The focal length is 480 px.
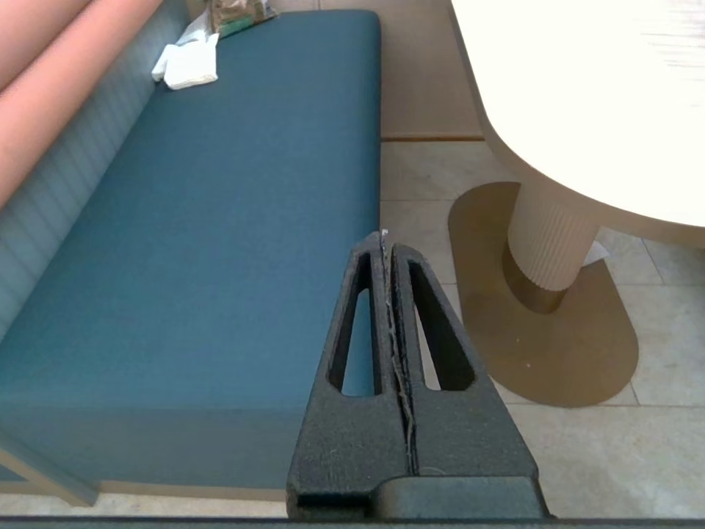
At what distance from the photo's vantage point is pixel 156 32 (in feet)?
3.788

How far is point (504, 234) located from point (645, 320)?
1.400 ft

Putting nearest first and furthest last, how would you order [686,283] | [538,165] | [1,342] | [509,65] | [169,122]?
[538,165] → [509,65] → [1,342] → [169,122] → [686,283]

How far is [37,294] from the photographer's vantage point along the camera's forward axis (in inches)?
27.27

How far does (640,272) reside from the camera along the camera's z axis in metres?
1.352

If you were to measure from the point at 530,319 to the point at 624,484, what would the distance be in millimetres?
414

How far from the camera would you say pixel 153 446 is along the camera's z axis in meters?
0.669

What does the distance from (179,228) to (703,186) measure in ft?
2.227

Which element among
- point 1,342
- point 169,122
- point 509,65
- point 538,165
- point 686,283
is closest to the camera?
point 538,165

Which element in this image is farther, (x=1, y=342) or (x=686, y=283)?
(x=686, y=283)

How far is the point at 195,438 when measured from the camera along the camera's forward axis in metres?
0.635

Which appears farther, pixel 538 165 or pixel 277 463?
pixel 277 463

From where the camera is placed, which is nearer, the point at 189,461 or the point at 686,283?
the point at 189,461

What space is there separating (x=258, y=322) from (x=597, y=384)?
0.871 m

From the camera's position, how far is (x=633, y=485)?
0.988 metres

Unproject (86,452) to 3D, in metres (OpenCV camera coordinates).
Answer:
(-0.400, 0.282, 0.707)

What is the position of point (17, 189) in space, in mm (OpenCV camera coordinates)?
(-489, -109, 687)

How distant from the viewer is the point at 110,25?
0.829 metres

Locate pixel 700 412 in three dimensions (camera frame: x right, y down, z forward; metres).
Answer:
(0.774, 0.330, 1.085)

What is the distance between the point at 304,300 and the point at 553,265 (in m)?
0.694

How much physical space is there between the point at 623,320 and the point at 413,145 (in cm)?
90.1

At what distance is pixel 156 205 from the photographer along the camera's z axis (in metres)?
0.817

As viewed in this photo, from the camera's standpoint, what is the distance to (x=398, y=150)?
1.736 metres
